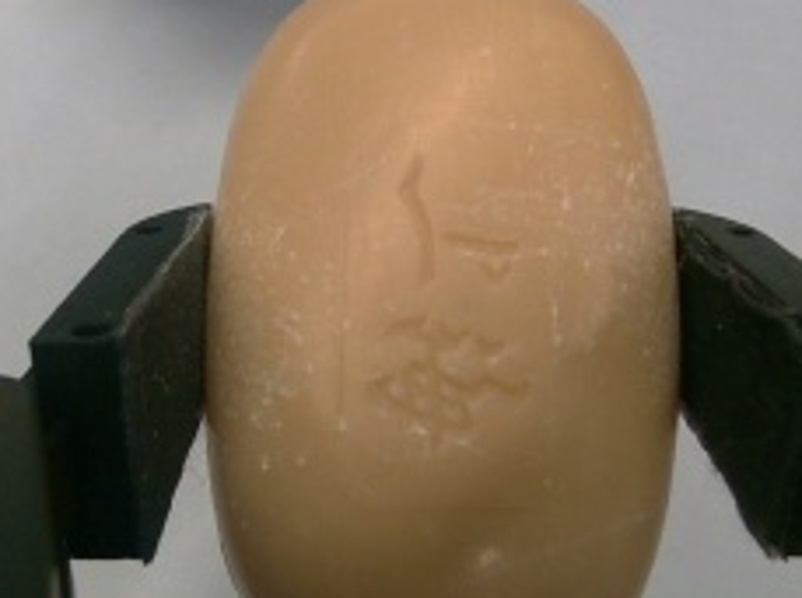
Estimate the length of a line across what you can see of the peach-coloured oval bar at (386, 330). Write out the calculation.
Real size ~ 5.8 cm
Edges: (208, 330), (674, 330)
Size in the image = 674 - 208 = 466 px
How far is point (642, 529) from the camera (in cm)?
9.0
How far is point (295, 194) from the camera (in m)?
0.091
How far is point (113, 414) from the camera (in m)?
0.073
